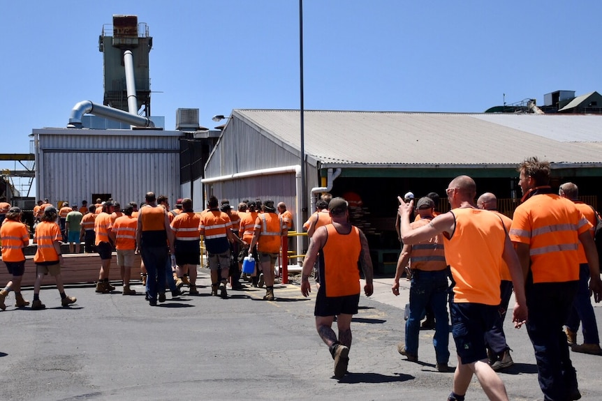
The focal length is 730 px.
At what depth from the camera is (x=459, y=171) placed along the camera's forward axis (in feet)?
61.0

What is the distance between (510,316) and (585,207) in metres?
3.32

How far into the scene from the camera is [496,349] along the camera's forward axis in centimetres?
750

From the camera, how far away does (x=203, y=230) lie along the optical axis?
564 inches

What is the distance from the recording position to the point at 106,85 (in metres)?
52.5

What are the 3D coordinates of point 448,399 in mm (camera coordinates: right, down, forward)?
(1155, 1564, 5750)

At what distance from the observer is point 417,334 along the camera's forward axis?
801 centimetres

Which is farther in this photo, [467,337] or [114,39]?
[114,39]

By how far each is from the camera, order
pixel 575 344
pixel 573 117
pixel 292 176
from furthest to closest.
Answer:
pixel 573 117
pixel 292 176
pixel 575 344

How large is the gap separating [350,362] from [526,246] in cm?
300

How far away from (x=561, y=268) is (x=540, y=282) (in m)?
0.20

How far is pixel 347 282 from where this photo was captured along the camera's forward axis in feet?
25.3

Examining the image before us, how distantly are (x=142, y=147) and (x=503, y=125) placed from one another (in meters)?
17.1

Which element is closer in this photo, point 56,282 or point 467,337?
point 467,337

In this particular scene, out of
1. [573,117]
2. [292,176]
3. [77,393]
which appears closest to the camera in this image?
[77,393]

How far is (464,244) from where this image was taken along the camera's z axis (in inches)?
219

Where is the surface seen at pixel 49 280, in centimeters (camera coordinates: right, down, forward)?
(-570, 180, 1656)

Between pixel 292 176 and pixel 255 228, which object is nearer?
pixel 255 228

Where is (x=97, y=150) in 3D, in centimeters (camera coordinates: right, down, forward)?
(-948, -231, 3409)

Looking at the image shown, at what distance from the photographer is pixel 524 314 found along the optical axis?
547 centimetres

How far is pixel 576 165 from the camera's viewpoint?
19344mm

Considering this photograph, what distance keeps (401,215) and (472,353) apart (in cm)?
119

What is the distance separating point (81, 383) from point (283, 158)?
13667 millimetres
